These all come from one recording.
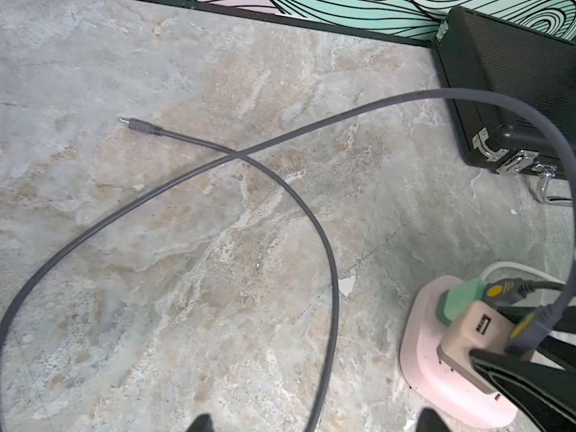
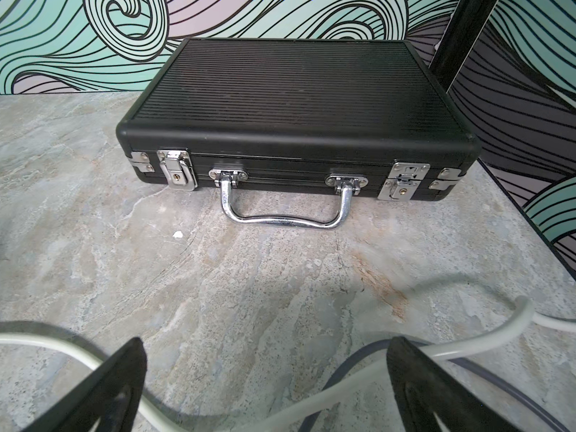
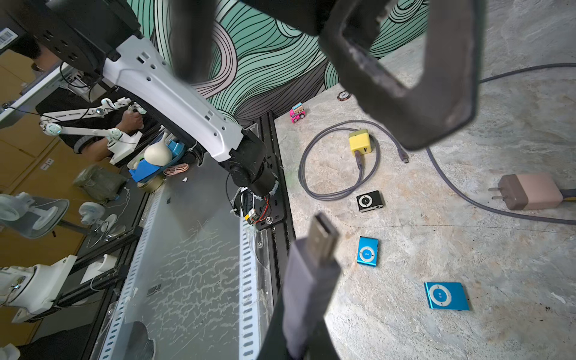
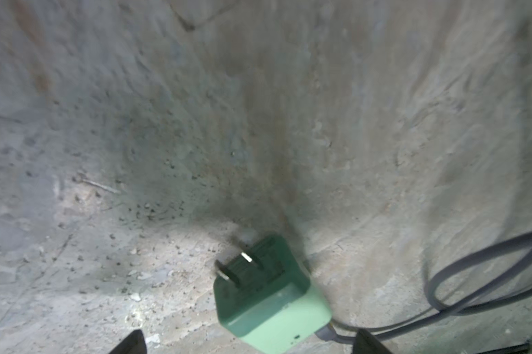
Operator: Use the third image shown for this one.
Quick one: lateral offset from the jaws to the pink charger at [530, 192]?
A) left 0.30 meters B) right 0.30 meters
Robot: B
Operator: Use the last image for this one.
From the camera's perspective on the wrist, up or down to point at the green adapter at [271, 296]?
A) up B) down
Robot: A
